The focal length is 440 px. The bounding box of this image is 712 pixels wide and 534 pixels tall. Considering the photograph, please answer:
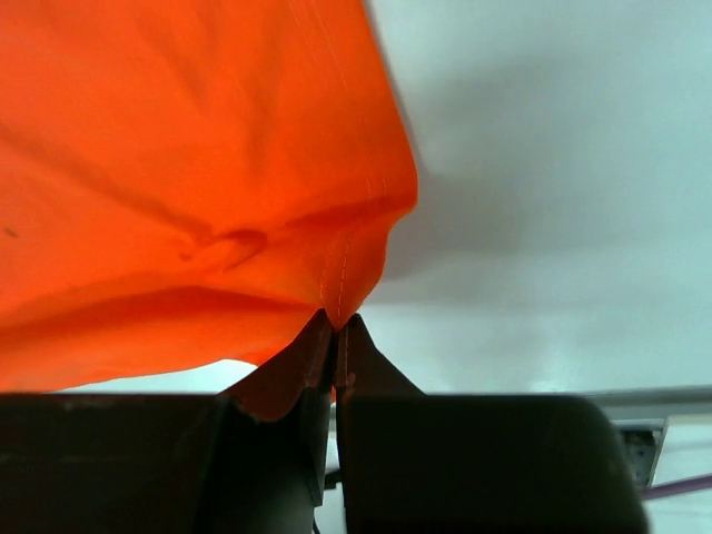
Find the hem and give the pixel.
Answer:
[347,250]

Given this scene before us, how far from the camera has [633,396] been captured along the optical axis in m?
0.246

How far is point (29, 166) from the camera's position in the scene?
15.8 centimetres

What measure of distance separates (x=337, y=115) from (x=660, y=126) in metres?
0.097

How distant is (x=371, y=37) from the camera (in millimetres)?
120

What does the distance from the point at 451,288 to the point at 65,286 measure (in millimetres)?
186

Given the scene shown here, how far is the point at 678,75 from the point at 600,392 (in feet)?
0.605

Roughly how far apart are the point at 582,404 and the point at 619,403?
0.873 feet

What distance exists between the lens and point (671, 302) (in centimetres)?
18.5

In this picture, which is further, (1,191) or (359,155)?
(1,191)

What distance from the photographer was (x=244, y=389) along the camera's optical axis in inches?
3.16

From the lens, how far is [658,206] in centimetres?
15.1

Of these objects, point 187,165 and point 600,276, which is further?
point 600,276

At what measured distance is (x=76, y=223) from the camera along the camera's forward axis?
17.9 centimetres

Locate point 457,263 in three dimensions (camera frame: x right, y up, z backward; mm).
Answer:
(43, 4, -184)

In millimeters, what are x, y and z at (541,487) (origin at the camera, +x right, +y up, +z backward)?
(13, -15, -30)

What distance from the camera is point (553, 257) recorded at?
17.5cm

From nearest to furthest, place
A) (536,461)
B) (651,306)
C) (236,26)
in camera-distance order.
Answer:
(536,461) → (236,26) → (651,306)
